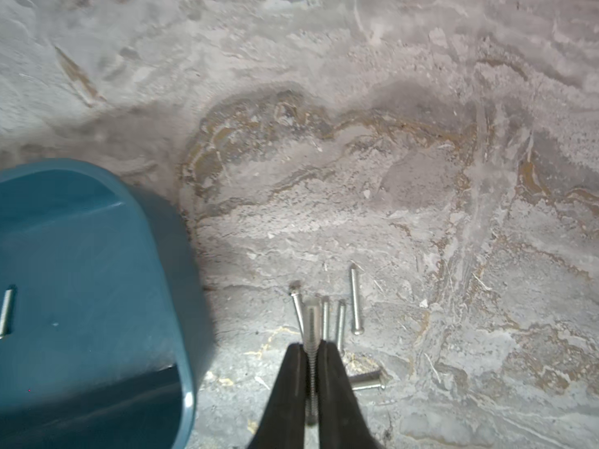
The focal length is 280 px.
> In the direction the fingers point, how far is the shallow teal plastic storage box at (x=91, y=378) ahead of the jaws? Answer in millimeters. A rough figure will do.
62
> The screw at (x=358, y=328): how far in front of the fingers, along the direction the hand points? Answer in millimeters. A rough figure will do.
77
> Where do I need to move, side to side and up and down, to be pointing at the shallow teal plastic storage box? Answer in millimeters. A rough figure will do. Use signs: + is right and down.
[-165, 112]
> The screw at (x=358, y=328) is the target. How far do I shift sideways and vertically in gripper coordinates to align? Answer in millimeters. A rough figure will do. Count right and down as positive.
[31, 79]
